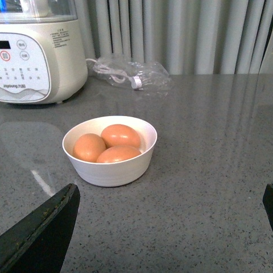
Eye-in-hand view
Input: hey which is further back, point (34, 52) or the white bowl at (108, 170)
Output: Point (34, 52) is further away.
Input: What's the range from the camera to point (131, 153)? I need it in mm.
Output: 264 mm or so.
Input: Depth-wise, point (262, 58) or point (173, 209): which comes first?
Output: Pretty sure it's point (173, 209).
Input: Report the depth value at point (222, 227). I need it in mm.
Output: The camera is 220 mm from point (222, 227).
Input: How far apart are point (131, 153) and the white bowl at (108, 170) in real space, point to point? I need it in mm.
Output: It's about 34 mm.
